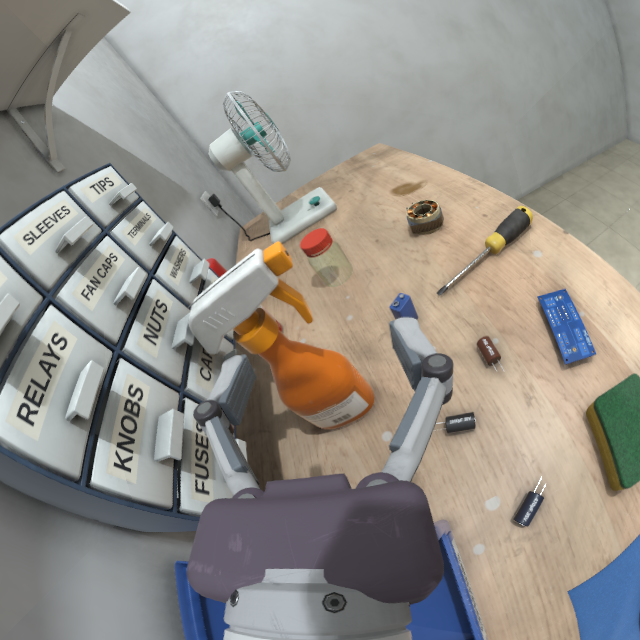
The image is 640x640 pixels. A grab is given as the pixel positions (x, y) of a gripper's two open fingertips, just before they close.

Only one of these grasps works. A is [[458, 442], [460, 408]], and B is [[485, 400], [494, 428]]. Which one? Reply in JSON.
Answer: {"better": "A", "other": "misses"}

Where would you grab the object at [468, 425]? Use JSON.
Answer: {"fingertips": [[458, 407], [463, 443]]}

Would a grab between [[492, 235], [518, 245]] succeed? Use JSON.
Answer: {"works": true}

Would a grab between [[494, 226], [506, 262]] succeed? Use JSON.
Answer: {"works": true}

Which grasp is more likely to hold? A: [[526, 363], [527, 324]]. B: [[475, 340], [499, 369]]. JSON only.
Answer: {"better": "B", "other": "misses"}

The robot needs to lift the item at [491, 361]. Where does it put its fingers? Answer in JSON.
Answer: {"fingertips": [[473, 360], [503, 346]]}

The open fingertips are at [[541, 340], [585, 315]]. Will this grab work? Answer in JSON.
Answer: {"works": true}

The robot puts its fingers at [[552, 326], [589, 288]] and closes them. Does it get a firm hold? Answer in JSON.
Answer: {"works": false, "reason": "finger_hits_object"}

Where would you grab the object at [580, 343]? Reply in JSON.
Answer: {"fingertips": [[541, 334], [587, 321]]}

